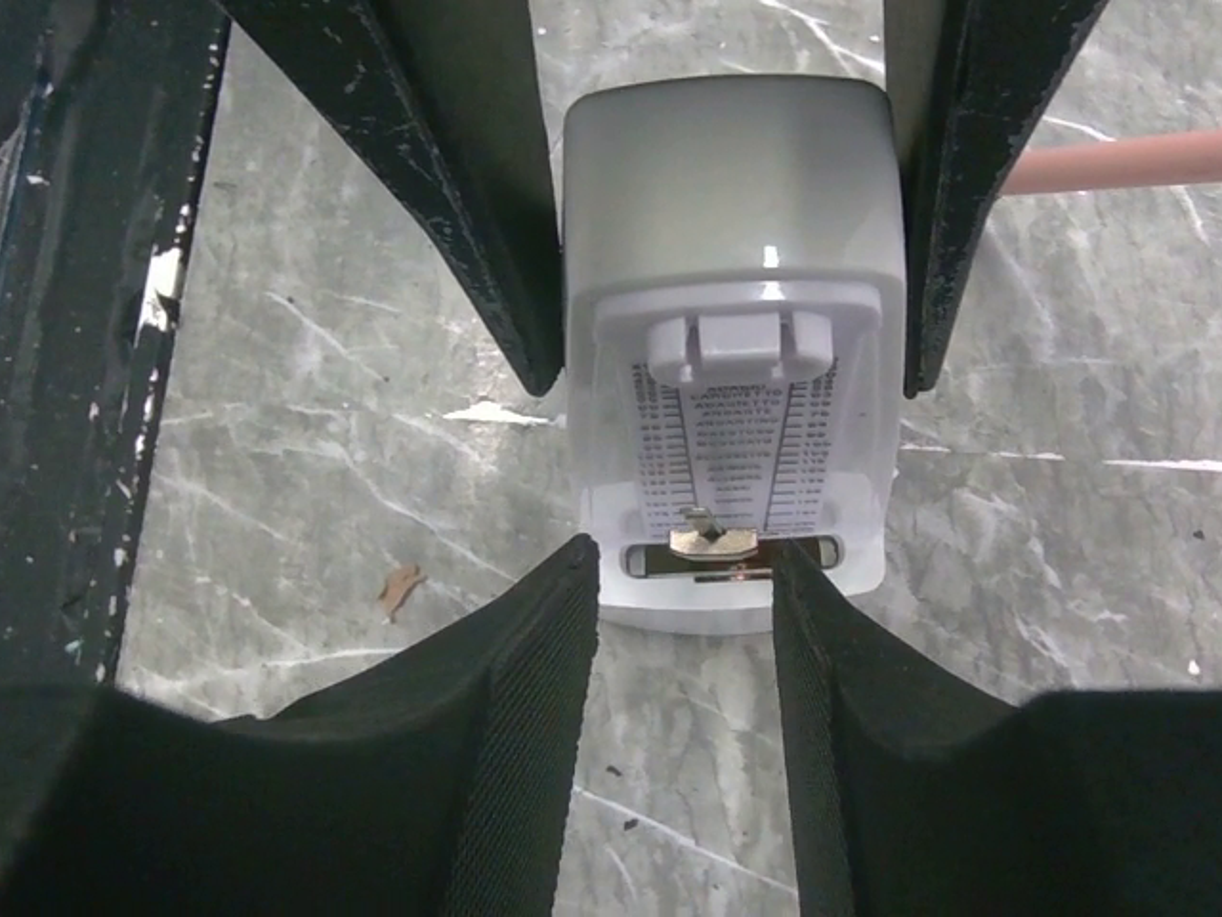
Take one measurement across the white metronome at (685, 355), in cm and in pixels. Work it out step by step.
Physical size: about 4.3 cm
Endpoints: (568, 355), (902, 355)
Size in the image = 902 - 568 = 334 px
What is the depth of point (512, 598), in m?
0.11
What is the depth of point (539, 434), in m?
0.29
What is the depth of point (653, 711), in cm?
27.4
